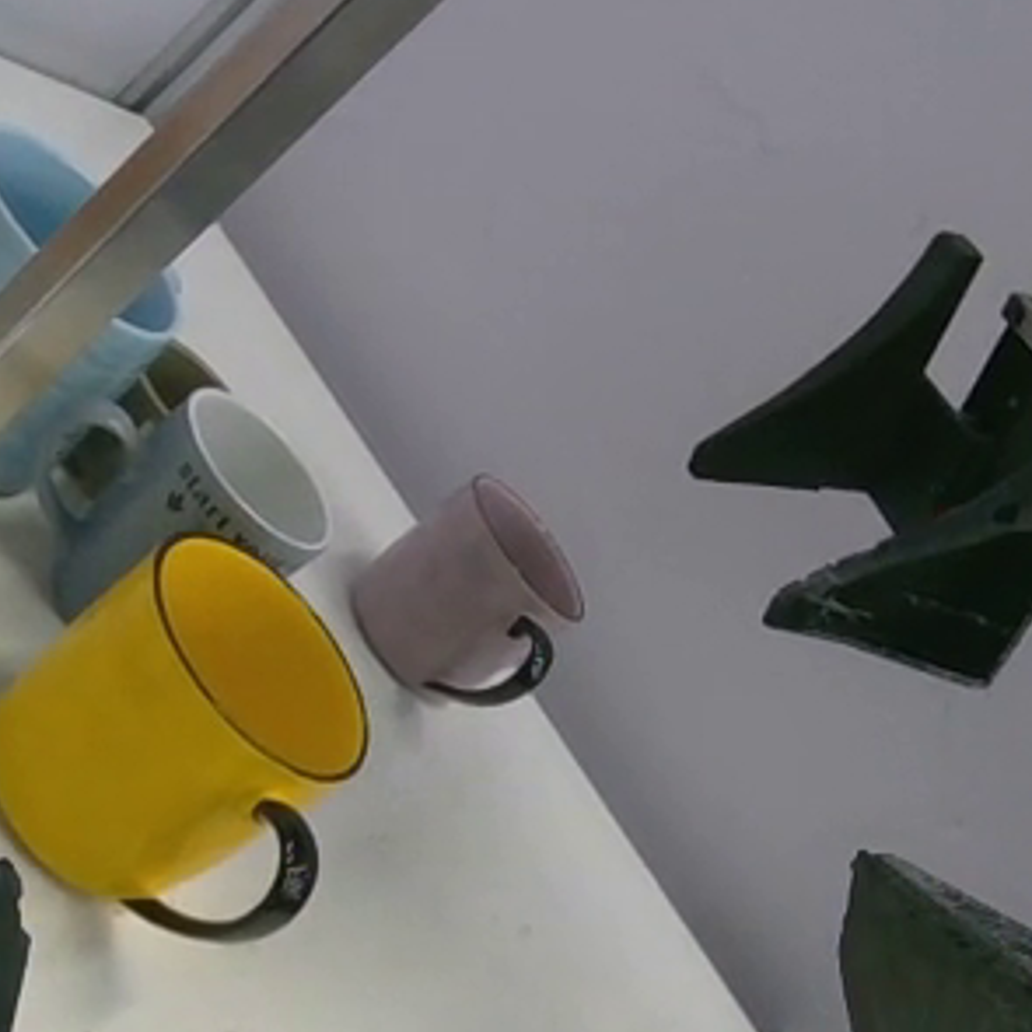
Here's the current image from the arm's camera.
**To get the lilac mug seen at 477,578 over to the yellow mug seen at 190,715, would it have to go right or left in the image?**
Left.

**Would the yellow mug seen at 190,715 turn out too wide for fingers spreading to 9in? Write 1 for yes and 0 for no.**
0

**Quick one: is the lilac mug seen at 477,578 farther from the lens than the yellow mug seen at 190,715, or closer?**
Farther.

